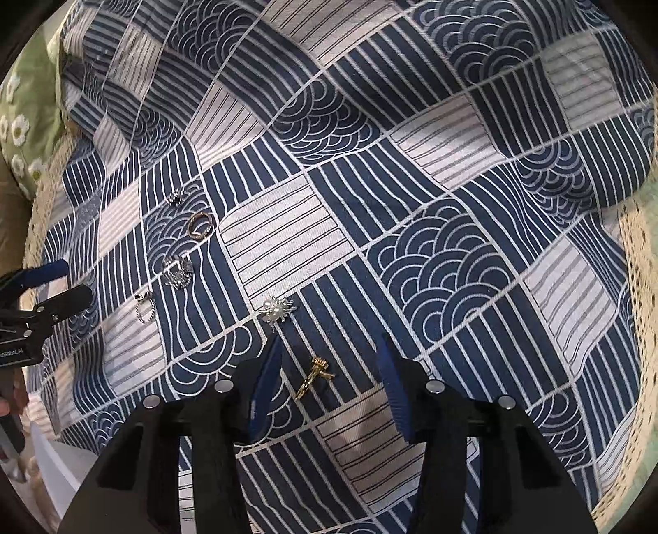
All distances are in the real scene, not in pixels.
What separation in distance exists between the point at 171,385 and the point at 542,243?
269mm

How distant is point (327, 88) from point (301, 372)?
0.196m

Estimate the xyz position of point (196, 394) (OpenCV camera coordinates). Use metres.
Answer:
(-0.085, 0.078, 0.134)

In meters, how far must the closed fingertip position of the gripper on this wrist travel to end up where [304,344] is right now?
0.018

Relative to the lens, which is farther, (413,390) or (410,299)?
(410,299)

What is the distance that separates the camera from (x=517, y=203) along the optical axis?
5.38 inches

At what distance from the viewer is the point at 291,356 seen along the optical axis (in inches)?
5.44

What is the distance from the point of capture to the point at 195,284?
6.30 inches

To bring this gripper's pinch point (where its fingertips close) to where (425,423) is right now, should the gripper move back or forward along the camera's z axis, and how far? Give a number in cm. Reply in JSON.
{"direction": "back", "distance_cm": 6.7}

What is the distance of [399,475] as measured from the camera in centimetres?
10.6

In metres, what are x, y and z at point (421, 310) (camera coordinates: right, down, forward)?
(0.054, 0.021, 0.138)

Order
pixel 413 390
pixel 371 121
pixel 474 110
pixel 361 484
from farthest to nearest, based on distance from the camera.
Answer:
pixel 371 121 → pixel 474 110 → pixel 361 484 → pixel 413 390

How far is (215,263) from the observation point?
0.536 feet

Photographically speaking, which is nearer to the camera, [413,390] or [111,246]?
[413,390]

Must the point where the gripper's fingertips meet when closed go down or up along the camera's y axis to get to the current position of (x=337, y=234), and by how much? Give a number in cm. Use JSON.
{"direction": "up", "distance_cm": 6.1}

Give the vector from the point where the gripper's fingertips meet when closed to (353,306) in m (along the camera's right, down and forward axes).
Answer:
(0.014, -0.018, 0.015)

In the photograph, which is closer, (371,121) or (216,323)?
(216,323)

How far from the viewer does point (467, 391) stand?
4.60 inches

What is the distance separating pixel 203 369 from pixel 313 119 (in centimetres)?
20.3

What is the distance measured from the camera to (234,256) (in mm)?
163

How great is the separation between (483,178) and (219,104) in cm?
23.3

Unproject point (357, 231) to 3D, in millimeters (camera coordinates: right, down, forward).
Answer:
(19, -27, 158)

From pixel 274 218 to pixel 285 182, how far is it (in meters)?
0.031

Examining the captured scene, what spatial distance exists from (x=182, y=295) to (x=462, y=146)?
237 mm

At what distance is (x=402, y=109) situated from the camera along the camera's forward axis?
0.505ft

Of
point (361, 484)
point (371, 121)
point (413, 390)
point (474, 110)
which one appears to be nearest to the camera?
point (413, 390)

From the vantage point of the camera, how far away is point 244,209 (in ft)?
0.570
